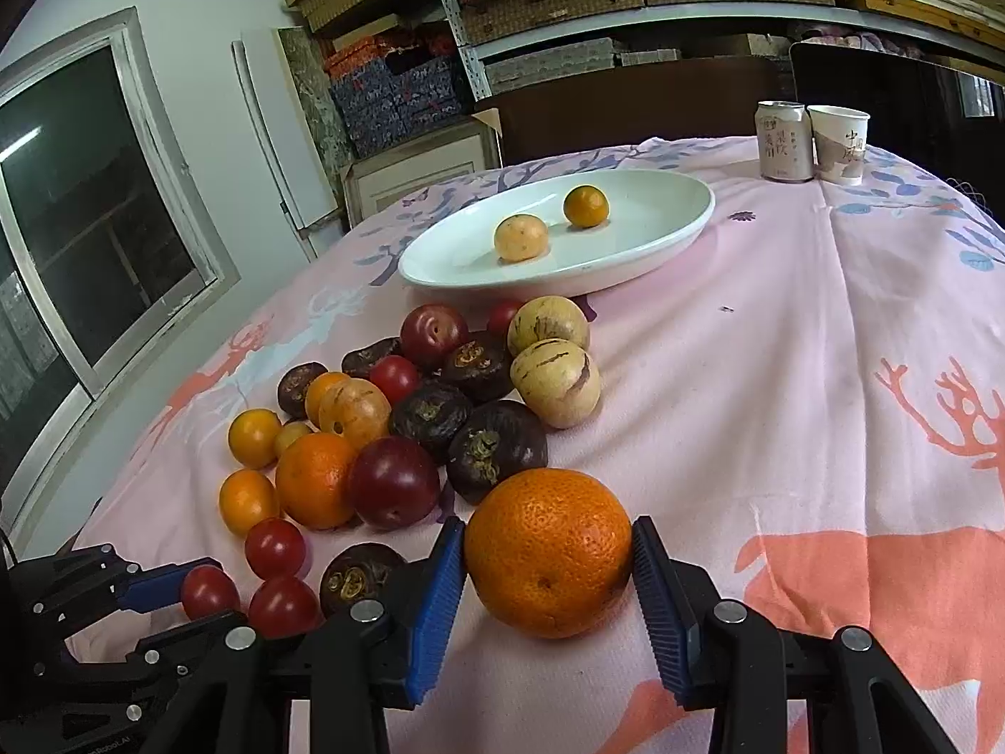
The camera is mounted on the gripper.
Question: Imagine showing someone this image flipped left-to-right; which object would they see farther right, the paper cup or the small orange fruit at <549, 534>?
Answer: The small orange fruit.

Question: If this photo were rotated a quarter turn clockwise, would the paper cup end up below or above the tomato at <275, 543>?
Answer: Below.

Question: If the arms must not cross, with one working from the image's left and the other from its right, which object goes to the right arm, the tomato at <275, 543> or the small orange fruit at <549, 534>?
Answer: The small orange fruit.

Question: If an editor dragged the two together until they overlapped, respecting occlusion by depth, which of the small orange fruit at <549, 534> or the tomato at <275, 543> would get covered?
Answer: The tomato.

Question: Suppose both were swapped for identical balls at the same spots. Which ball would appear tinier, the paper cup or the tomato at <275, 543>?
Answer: The paper cup.

